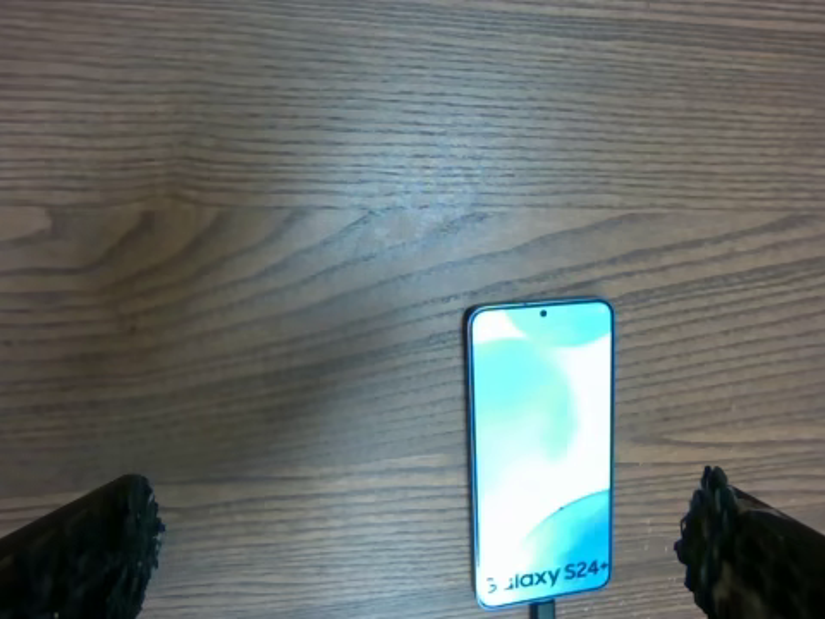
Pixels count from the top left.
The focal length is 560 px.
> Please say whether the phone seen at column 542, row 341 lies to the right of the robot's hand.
yes
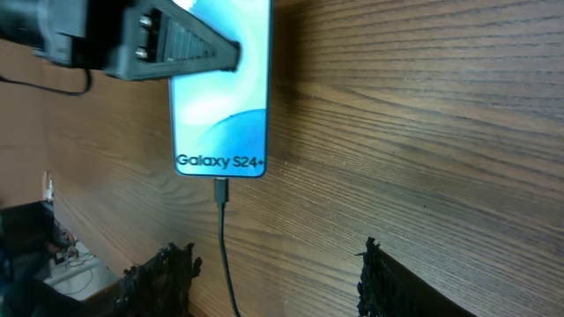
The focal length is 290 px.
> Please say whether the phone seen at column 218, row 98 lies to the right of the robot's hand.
no
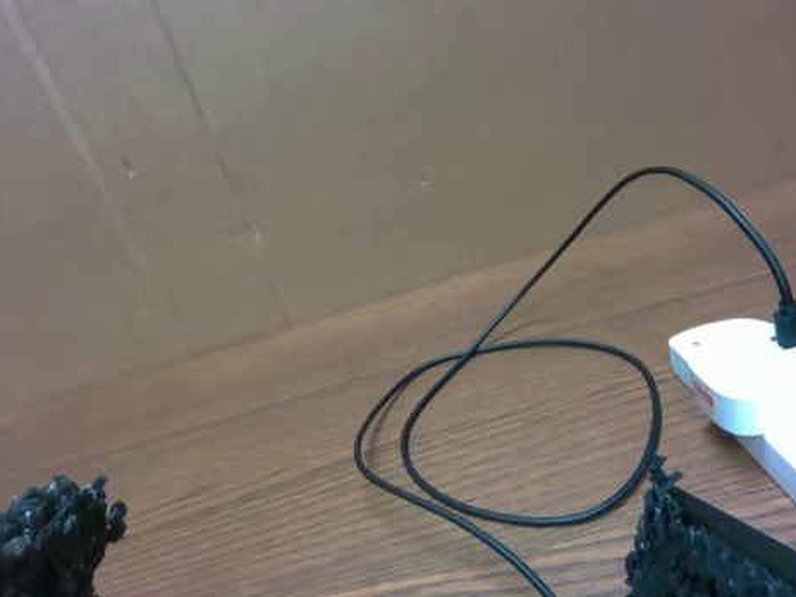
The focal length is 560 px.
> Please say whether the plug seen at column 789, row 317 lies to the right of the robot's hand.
yes
